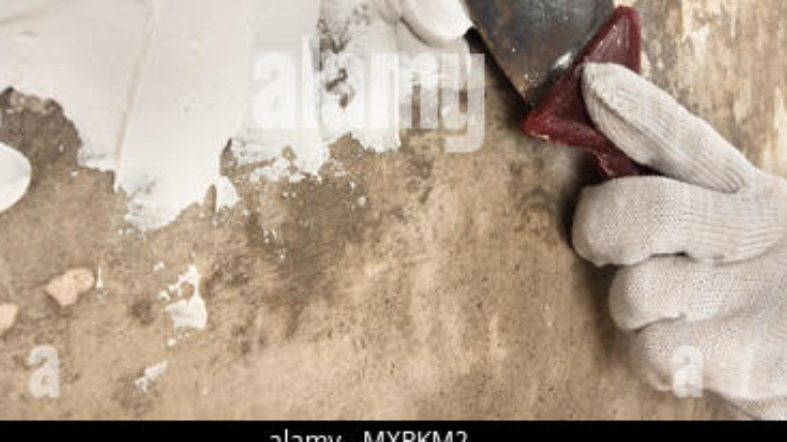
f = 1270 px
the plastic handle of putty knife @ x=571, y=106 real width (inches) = 1.8
